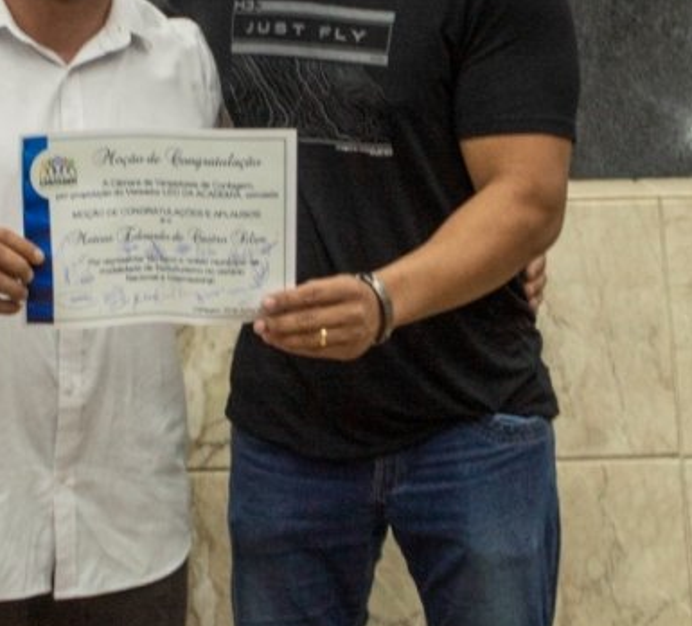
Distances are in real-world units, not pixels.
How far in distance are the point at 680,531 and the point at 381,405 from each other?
3.10 feet

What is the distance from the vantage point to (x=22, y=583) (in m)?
1.94

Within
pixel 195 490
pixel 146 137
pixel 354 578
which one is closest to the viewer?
pixel 146 137

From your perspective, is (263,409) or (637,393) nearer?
(263,409)

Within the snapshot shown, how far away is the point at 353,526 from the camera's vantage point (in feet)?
6.73

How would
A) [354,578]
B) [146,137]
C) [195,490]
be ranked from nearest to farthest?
[146,137] < [354,578] < [195,490]

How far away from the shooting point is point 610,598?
278 centimetres

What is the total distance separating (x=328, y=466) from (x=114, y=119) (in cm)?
46

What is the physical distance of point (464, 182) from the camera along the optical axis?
2026 mm

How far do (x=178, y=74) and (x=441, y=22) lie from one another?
1.02 ft

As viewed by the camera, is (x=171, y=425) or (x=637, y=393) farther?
(x=637, y=393)

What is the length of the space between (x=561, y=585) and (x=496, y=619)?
0.74 meters

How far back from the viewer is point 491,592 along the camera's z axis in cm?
203

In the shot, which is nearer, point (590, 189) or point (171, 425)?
point (171, 425)

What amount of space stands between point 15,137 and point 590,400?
1191 mm

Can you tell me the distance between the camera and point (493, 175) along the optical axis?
1.97 metres

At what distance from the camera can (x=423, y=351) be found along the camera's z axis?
2024 millimetres

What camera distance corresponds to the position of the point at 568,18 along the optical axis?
79.6 inches

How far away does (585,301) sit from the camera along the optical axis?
279 centimetres

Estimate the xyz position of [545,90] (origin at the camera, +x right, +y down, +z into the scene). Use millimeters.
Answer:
(221, -246, 1970)

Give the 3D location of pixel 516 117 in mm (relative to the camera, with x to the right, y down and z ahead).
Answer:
(187, -214, 1950)

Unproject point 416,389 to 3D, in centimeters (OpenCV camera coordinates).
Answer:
(8, 9, 201)

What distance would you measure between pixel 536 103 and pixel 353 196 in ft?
0.75
